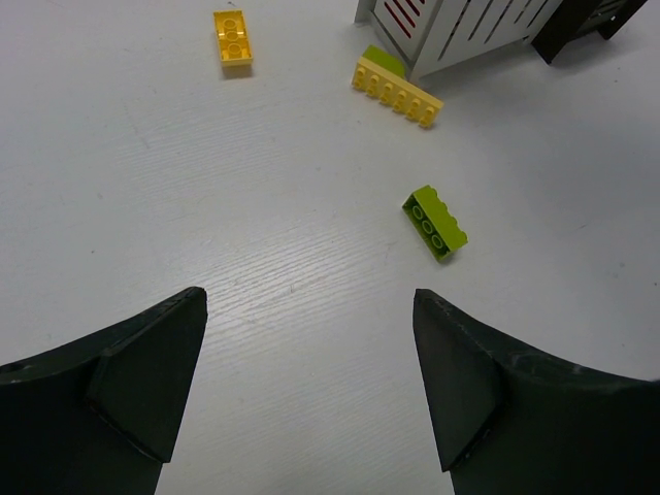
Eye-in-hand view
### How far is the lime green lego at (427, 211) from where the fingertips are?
238 millimetres

